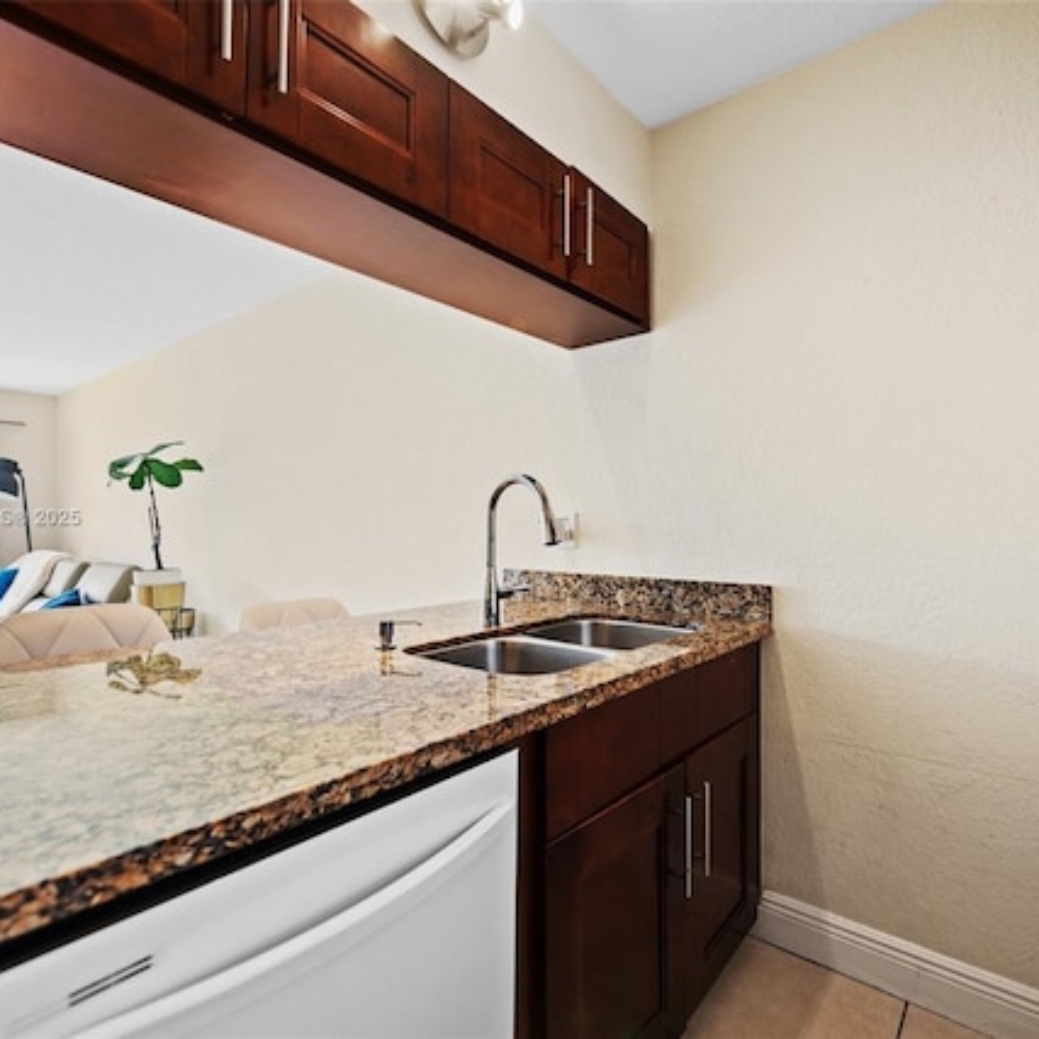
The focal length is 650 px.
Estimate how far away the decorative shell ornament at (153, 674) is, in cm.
120.2
